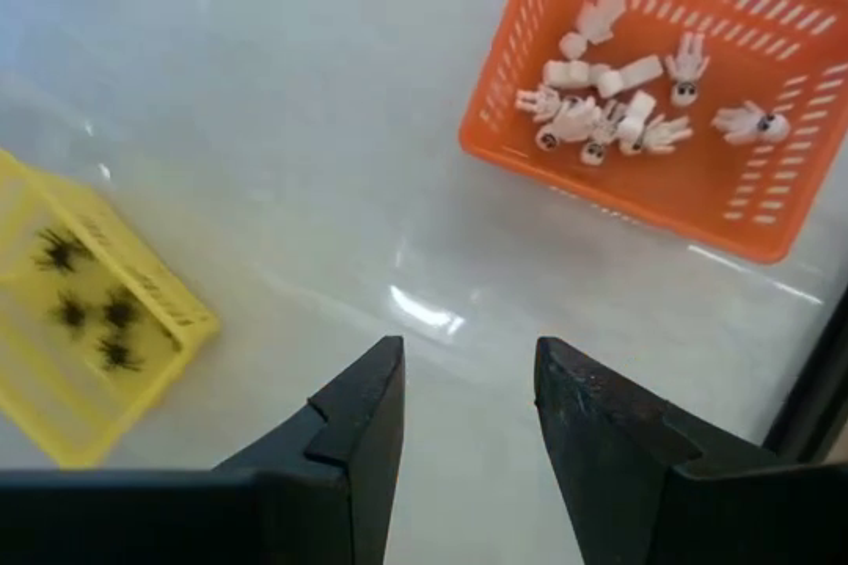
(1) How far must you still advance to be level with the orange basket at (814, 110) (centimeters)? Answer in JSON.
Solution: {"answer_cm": 14.4}
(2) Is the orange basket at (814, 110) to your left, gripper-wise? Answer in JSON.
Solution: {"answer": false}
